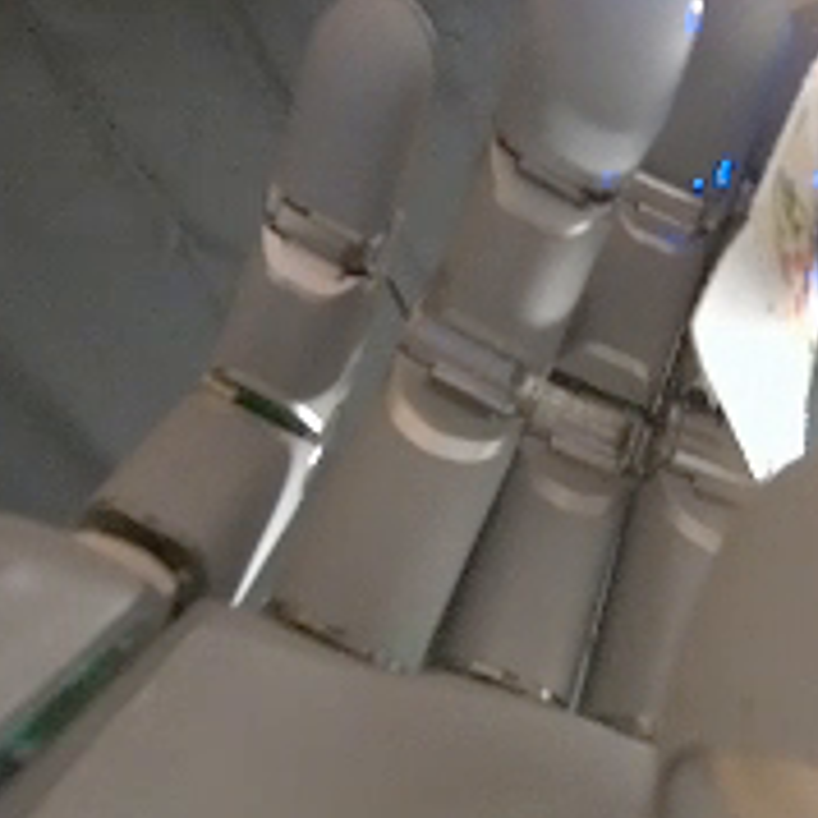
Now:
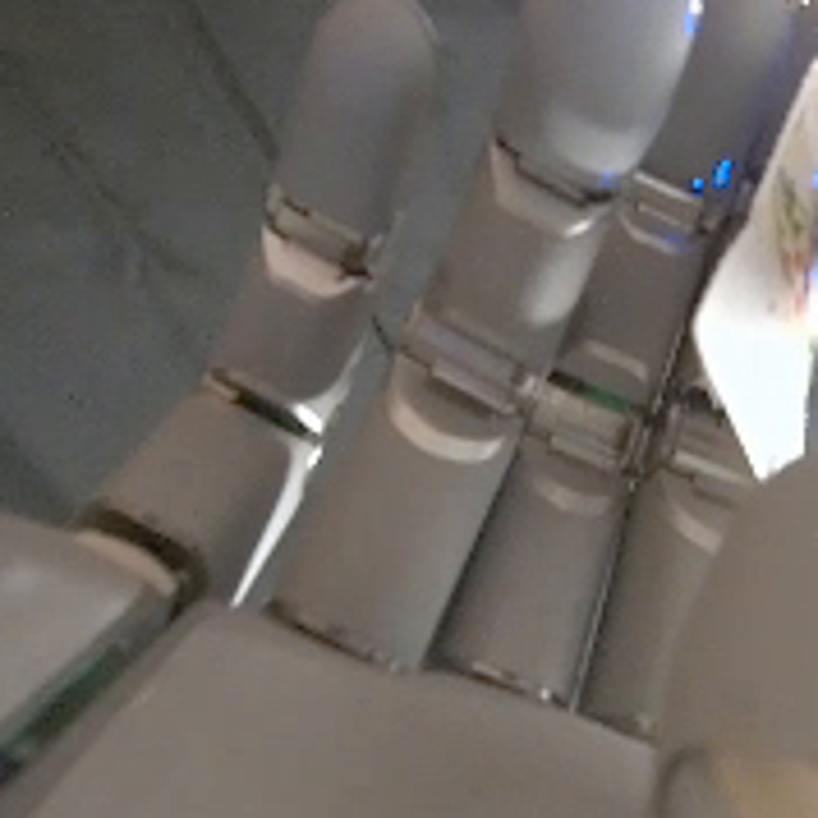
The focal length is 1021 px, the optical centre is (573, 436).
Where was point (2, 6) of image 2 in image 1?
out of view
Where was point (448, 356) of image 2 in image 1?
moved
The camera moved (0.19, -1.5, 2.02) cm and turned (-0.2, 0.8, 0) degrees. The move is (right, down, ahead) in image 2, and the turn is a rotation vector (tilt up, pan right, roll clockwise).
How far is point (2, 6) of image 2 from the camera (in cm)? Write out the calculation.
Same point in image 1: out of view, so can't triangulate
Depth ≈ 41.5 cm
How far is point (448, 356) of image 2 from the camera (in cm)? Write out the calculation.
Same point in image 1: it moved, so can't triangulate
Depth ≈ 11.1 cm
